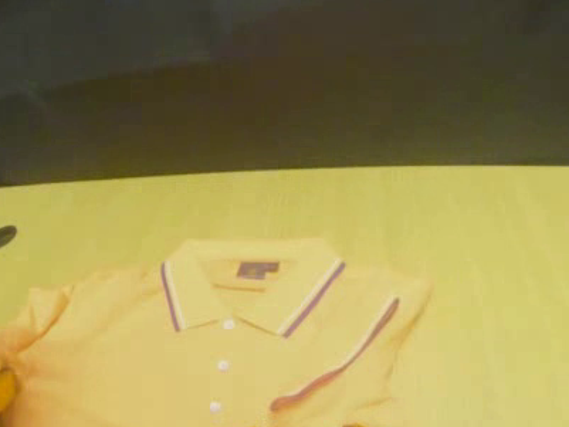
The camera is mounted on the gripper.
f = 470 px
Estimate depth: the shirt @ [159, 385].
Its depth is about 0.331 meters.
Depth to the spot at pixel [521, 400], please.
Somewhere near 0.284 meters.
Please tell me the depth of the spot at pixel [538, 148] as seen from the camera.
Estimated at 0.561 meters.
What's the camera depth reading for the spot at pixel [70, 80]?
Close to 0.560 meters.
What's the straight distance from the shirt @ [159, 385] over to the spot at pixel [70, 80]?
Around 0.468 meters, point to point.
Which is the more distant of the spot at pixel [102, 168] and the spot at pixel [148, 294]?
The spot at pixel [102, 168] is further away.
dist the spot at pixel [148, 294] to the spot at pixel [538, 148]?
Approximately 0.529 meters.
